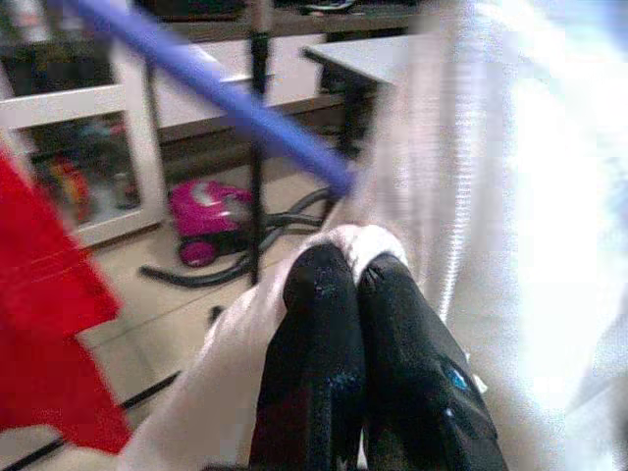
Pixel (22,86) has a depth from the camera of 33.4 in.
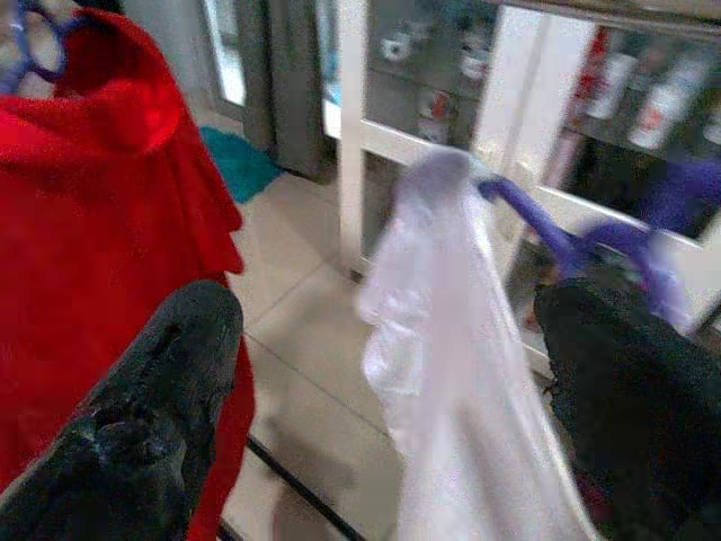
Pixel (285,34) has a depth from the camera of 48.6 in.
